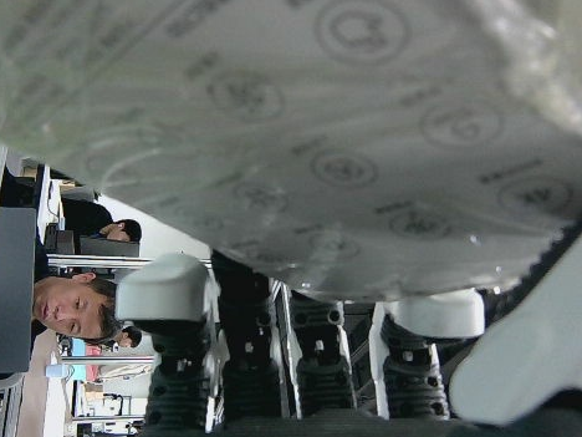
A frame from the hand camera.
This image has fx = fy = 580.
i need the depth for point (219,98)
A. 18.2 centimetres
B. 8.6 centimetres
B.
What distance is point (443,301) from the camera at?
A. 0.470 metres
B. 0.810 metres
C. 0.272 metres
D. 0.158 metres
D.
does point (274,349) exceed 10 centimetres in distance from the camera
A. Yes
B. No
A.
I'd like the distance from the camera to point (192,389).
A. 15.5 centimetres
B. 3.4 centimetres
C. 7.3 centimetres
A.
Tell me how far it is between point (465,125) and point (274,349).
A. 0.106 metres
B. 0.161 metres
A.
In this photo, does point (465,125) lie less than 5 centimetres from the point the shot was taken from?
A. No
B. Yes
A.
